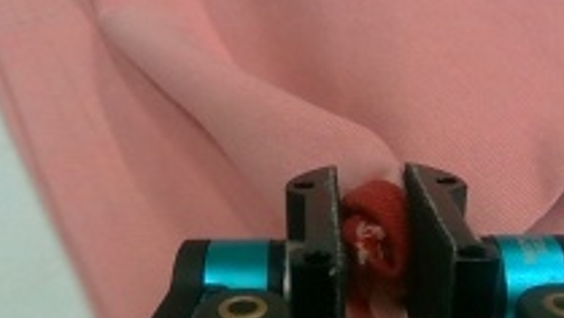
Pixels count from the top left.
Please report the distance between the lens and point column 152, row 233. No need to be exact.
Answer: Roughly 0.15m.
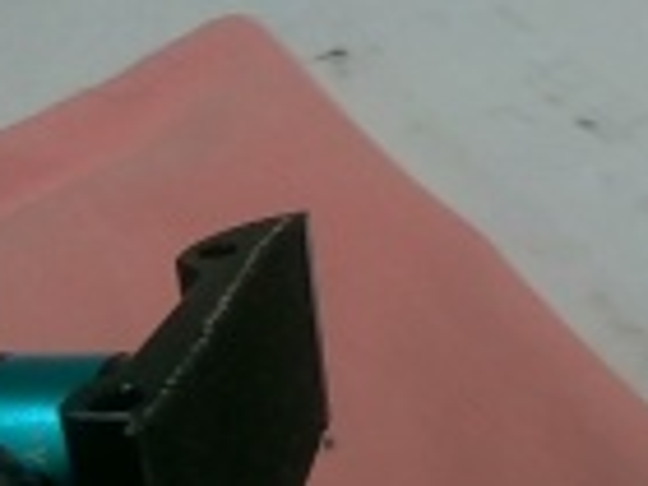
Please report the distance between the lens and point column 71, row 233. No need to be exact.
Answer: Roughly 0.25m.
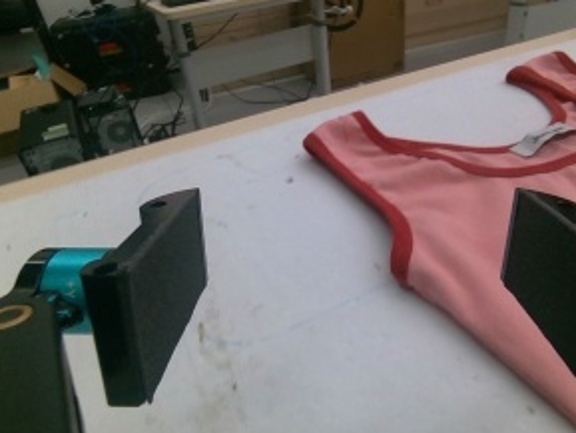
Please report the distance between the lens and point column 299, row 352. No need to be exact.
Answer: Roughly 0.18m.
